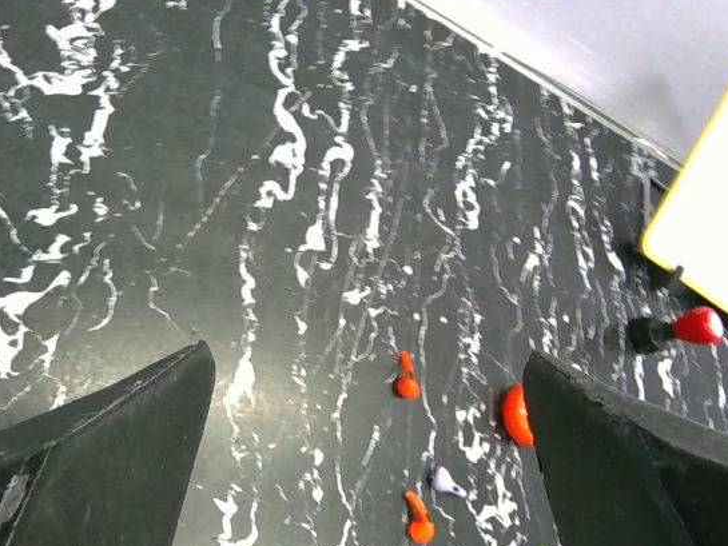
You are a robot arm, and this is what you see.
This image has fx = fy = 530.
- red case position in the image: [516, 415]
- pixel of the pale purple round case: not in frame
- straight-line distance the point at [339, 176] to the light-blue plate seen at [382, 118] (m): not in the image
